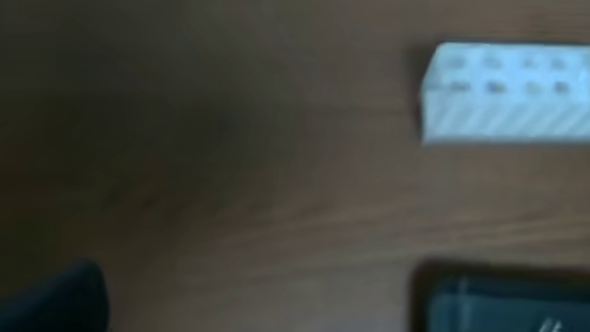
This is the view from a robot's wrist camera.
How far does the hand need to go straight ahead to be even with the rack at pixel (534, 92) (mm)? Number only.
340
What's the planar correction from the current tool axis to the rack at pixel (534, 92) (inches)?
right 4.5; down 5.0
